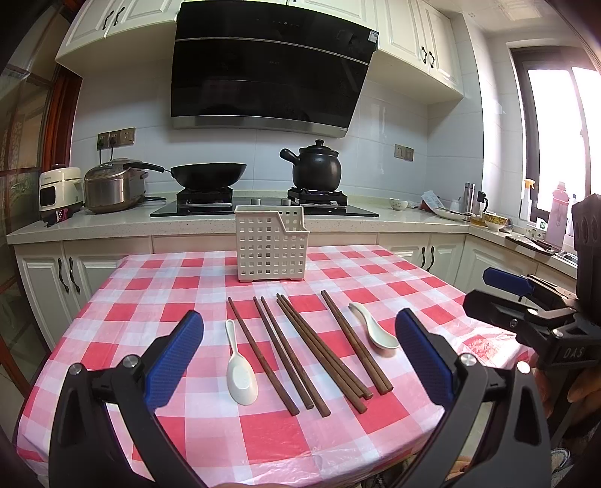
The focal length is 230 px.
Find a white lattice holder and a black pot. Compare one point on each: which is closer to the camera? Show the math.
White lattice holder: pixel (272, 236), depth ~ 44.7 cm
Black pot: pixel (316, 170), depth ~ 88.0 cm
Comparison: 44.7 < 88.0
Closer to the camera: white lattice holder
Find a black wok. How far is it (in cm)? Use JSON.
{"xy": [203, 176], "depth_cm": 73.7}
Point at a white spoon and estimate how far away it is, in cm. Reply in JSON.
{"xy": [240, 377], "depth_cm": 21.2}
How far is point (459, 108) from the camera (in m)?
1.030
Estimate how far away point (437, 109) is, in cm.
122.7
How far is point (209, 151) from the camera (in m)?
1.050
